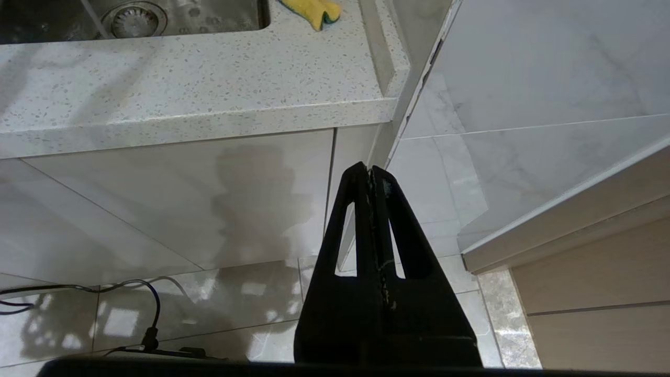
Are the camera and the surface at (620, 344) separated by more than 0.36 m?
yes

Are the camera and the surface at (579, 103) separated by more than 0.2 m?
yes

Are the camera and the surface at (132, 88) separated by more than 0.2 m?
yes

Are the camera and the surface at (467, 202) separated by more than 0.4 m?
yes

Are the camera and the surface at (82, 307) separated by more than 0.5 m?
yes

Are the camera and the surface at (229, 346) separated by more than 0.6 m?
yes

Check whether the distance from the camera to the surface at (453, 216) exceeds 0.4 m.
yes

